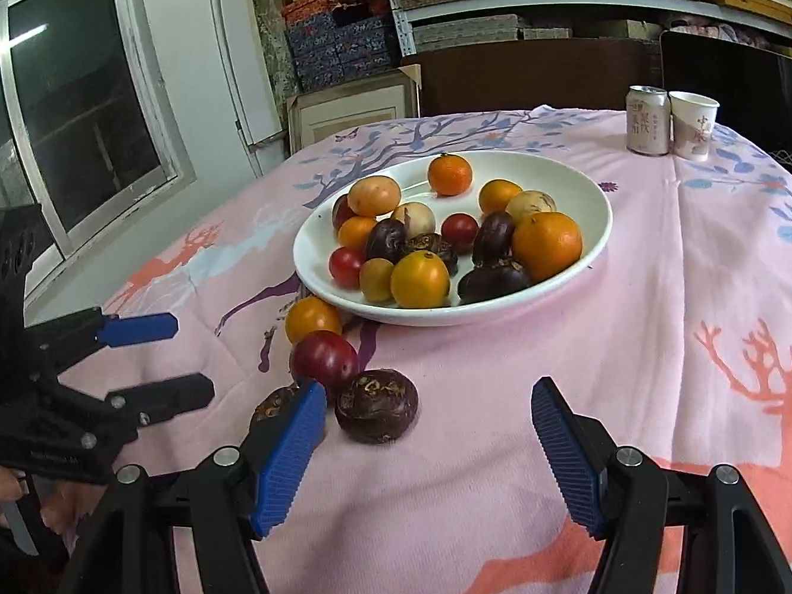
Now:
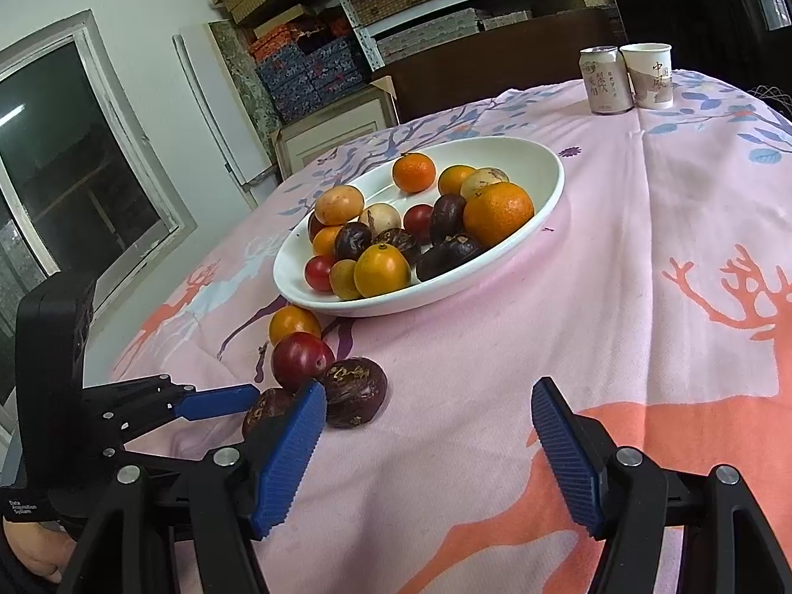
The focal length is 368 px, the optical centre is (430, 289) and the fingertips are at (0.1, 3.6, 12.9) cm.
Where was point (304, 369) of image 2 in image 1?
[330, 372]
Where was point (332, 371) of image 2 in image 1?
[361, 381]
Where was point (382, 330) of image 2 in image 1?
[410, 340]
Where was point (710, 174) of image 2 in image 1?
[741, 243]
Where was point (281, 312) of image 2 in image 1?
[304, 302]
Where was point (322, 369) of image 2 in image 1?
[348, 376]
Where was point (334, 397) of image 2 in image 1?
[366, 411]
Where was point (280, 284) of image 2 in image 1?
[301, 268]
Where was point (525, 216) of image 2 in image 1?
[577, 253]
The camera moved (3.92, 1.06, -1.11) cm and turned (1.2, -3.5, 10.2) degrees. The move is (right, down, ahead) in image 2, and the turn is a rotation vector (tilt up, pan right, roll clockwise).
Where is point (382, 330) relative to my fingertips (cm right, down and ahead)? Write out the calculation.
Same point in image 1: (410, 340)
Lens distortion: small
With the camera's turn undone = (410, 340) rotated by (-1.2, 3.5, -10.2) degrees = (442, 349)
Shift in x = 442 - 382 = 60 px
Pixels from centre = 442 - 430 = 12 px
Depth = (focal length × move right - pixels from centre × move ahead) / shift = (368 × 3.92 - 12 × (-1.11)) / 60 = (1442.56 - (-13.32)) / 60 = 1455.88 / 60 = 24.3 cm
Right of the camera = (x - centre x) × depth / focal length = (382 - 430) × 24.3 / 368 = -3.2 cm
Down from the camera = (y - centre y) × depth / focal length = (330 - 289) × 24.3 / 368 = 2.7 cm
Offset = (right, down, depth) - fingertips = (-3.2, 2.7, 24.3) - (0.1, 3.6, 12.9) = (-3.3, -0.9, 11.4) cm
Between the fingers? no
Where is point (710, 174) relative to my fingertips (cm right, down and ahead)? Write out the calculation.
Same point in image 1: (741, 243)
Lens distortion: too large to triangulate
Depth ≈ 21.6 cm
Right of the camera ≈ 22.0 cm
Down from the camera ≈ -9.1 cm
Offset = (right, down, depth) - fingertips = (22.0, -9.1, 21.6) - (0.1, 3.6, 12.9) = (21.9, -12.7, 8.7) cm
Between the fingers? no
